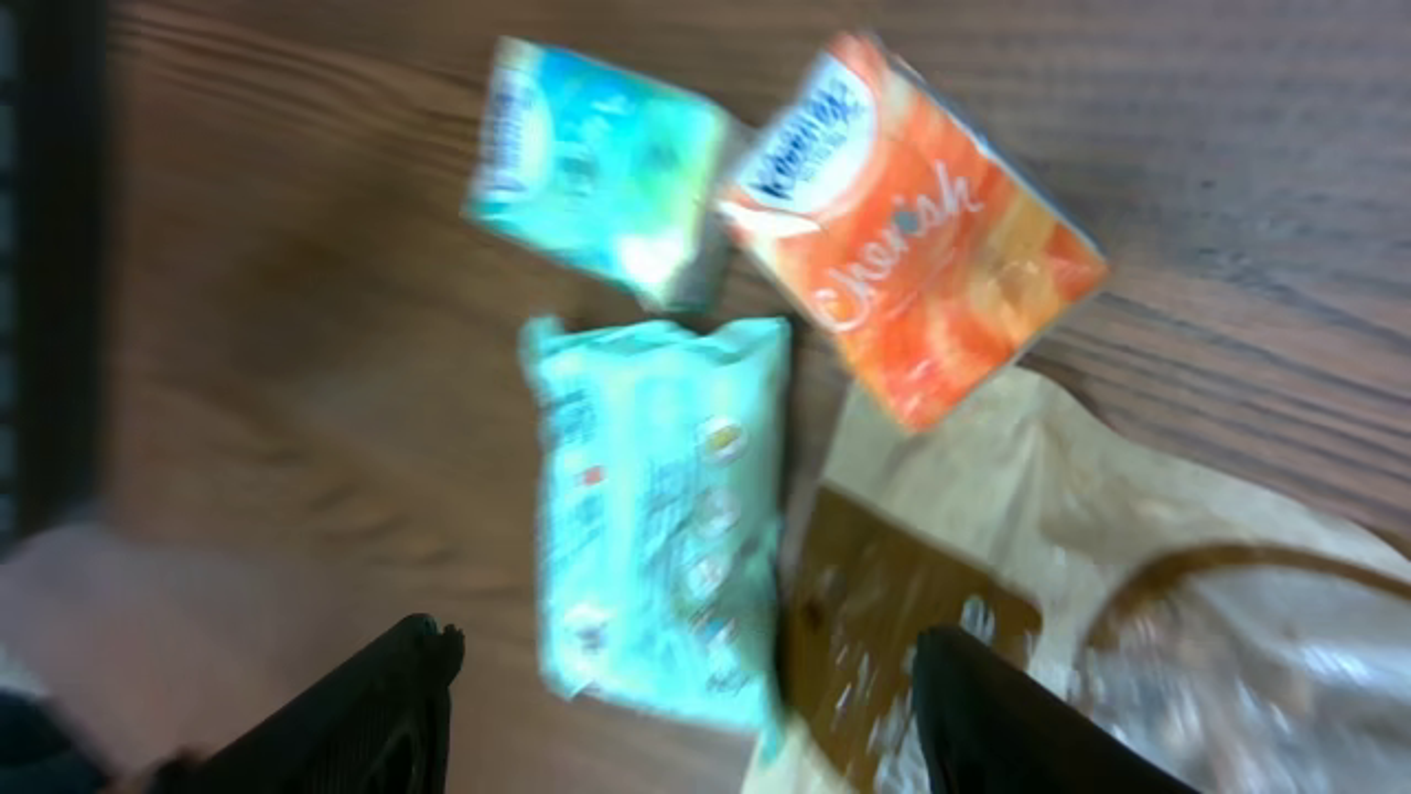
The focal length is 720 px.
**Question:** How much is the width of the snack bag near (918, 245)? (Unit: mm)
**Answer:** 50 millimeters

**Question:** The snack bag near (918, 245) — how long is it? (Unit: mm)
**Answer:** 74 millimeters

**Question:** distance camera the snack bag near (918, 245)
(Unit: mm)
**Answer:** 149 millimeters

